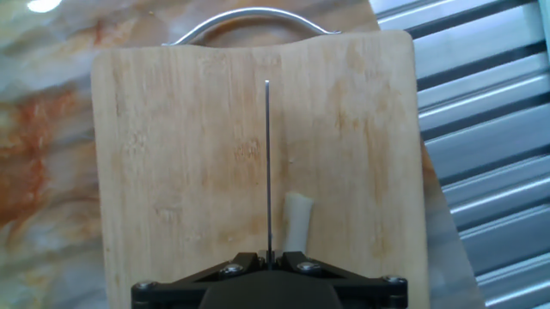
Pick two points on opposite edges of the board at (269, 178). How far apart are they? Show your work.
Physical span ≈ 23.4 cm
Endpoints: (99, 190), (420, 168)
Span in the image = √((420 − 99)² + (190 − 168)²) = 322 px
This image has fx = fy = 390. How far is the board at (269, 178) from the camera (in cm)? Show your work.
Depth = focal length × physical span / span in the image = 390 × 23.4 / 322 = 28.3 cm
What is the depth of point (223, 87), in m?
0.282
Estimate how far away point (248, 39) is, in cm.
29.7
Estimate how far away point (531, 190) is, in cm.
31.0
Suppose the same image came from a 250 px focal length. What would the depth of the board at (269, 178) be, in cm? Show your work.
Depth = focal length × physical span / span in the image = 250 × 23.4 / 322 = 18.2 cm
